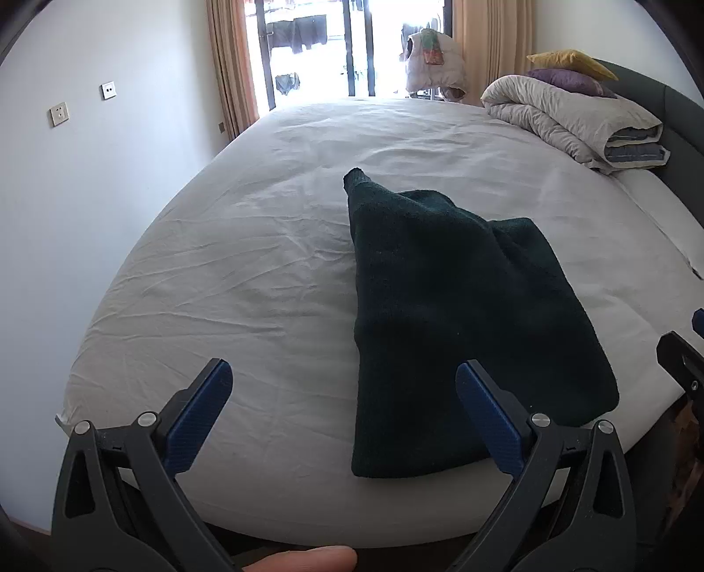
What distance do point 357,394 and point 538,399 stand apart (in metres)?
0.154

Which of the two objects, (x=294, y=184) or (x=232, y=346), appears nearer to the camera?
(x=232, y=346)

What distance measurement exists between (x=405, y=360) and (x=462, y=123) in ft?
3.455

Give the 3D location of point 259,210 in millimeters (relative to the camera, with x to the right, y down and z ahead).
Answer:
(-128, -113, 374)

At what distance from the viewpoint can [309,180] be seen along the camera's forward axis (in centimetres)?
44.1

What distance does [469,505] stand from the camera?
4.95 inches

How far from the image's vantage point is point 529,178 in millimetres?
519

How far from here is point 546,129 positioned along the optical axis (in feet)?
2.806

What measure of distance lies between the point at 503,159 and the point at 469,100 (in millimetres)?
1508

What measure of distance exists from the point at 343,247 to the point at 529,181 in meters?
0.524

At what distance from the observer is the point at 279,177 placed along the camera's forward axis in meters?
0.449

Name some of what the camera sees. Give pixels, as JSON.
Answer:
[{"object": "dark green knitted garment", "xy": [458, 317]}, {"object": "white bed", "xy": [247, 282]}, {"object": "white wall", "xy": [88, 167]}]

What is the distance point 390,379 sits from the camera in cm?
19.6

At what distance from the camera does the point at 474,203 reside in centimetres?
40.3

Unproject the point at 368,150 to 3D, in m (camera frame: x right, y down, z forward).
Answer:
(0.050, -0.307, 0.554)

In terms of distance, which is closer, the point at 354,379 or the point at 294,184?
the point at 354,379

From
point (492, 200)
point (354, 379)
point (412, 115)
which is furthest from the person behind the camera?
point (412, 115)

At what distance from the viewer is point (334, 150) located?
0.553 metres
